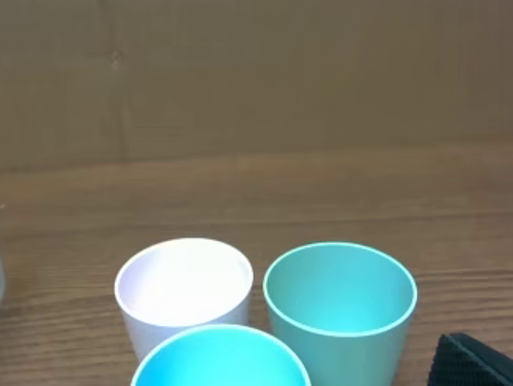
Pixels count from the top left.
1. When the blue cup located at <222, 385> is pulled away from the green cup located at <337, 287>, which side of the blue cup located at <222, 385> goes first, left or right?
Left.
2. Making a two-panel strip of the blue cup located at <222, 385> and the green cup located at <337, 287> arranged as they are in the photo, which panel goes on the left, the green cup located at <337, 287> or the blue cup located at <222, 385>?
The blue cup.
